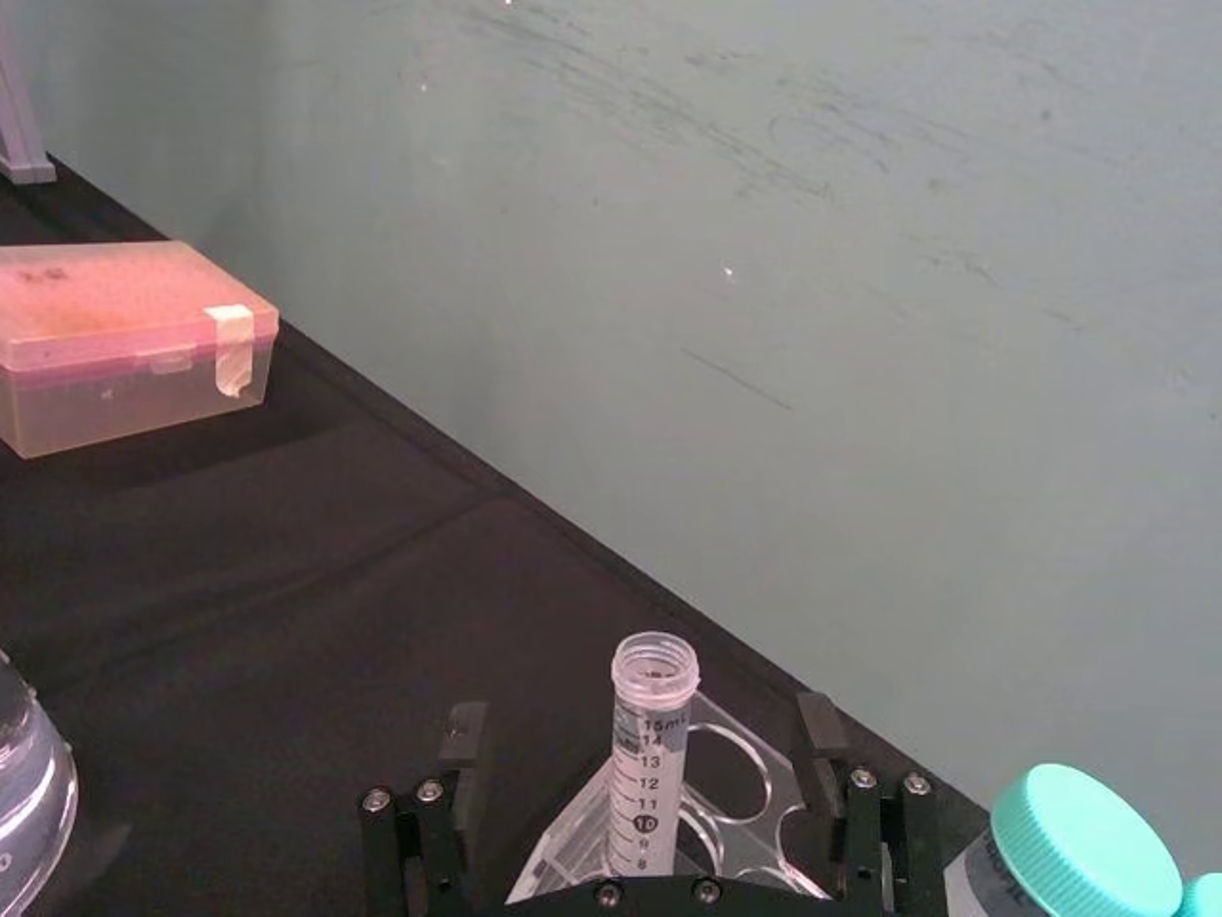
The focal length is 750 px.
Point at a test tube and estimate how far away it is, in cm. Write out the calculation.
Pixel: (655, 669)
Edges: (613, 753), (684, 755)
Size in the image = √((684 − 613)² + (755 − 753)²) = 71 px
Actual size ≈ 1.5 cm
Distance from the camera = focal length × actual size / size in the image = 750 × 1.5 / 71 = 15.8 cm
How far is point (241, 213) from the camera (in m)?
0.980
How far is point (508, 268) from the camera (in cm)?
79.3
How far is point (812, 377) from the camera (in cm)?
66.9
